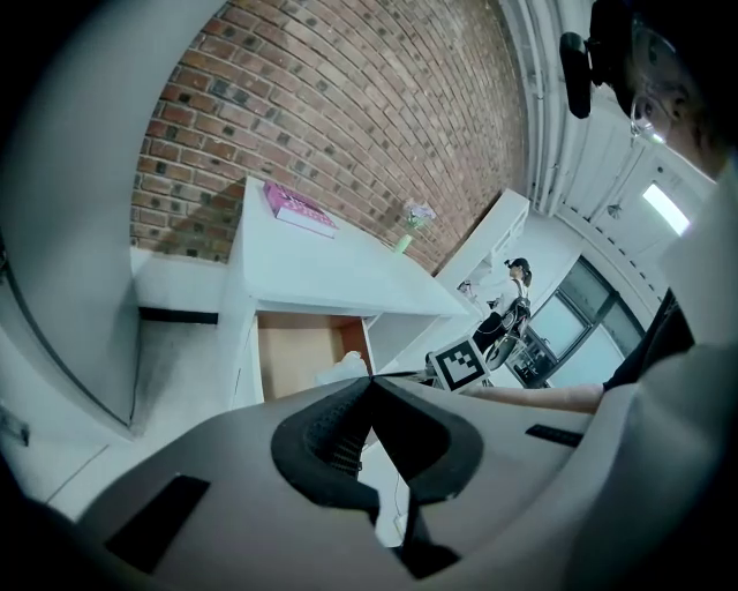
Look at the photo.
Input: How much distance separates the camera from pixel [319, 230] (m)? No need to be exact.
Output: 0.41 meters.
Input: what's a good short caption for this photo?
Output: gripper by an open drawer
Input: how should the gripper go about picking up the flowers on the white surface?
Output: grip them gently by the green part at the bottom so the petals don't get crushed.
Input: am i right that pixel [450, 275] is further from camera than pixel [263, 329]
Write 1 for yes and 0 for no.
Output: 1
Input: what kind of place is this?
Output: it's an indoor room with a brick wall, white furniture and exposed pipes on the ceiling.
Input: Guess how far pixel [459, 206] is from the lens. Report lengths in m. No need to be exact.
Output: 1.31 meters.
